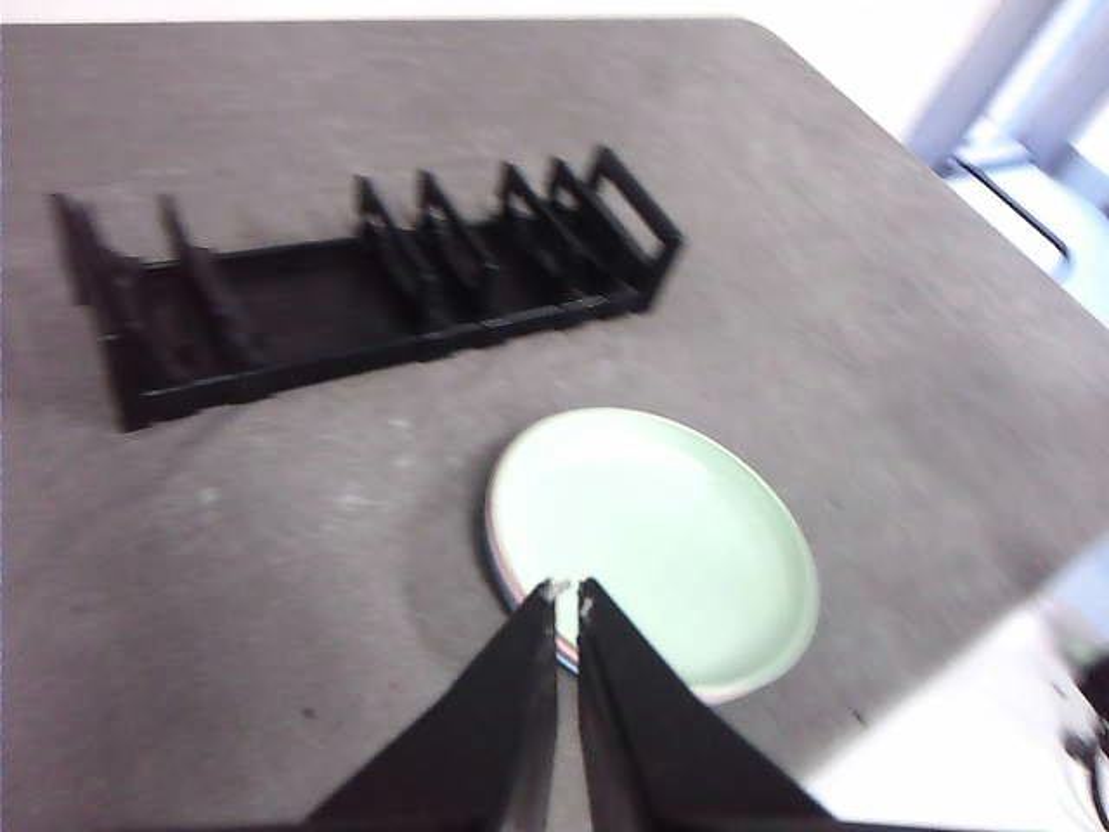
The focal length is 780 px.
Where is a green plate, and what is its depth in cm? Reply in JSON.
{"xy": [626, 498], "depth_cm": 52.9}
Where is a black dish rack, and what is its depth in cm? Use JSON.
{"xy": [201, 328], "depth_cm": 50.2}
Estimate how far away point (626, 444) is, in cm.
55.2
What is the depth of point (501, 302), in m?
0.608
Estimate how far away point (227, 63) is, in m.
0.702
